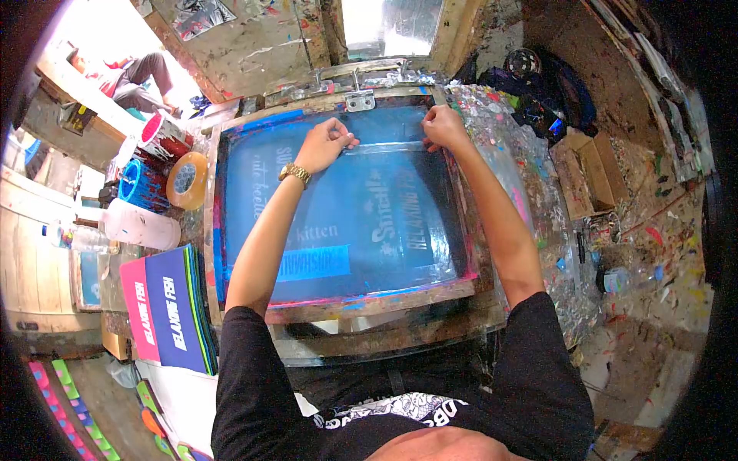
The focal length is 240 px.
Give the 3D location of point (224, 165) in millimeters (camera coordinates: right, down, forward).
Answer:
(-324, -152, 480)

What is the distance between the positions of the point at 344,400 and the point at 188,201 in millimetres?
556

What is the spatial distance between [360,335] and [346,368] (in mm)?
79

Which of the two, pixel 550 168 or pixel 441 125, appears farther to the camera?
pixel 550 168

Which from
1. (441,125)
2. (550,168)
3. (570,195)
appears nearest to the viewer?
(441,125)

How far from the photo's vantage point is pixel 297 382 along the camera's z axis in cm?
43.6

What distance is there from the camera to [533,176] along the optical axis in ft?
1.493

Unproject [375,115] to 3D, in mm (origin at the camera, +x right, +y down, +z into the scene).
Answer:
(34, -250, 477)

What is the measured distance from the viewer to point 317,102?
463 millimetres

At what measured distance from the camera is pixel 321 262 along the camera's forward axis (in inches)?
17.39

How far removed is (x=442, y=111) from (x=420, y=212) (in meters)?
0.200

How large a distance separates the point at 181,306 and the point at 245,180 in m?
0.329

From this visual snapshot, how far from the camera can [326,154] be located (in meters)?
0.385

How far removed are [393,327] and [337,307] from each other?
0.125 metres

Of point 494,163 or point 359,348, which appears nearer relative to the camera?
point 359,348

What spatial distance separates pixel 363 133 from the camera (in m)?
0.486

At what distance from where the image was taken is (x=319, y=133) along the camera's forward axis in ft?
1.273

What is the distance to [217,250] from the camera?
421 millimetres

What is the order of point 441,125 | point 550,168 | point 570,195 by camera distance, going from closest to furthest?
point 441,125 → point 570,195 → point 550,168

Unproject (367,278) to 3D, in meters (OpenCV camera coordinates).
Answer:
(0.013, 0.092, 0.436)

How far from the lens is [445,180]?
462 mm

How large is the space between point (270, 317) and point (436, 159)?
1.493 ft

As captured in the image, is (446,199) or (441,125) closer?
(441,125)
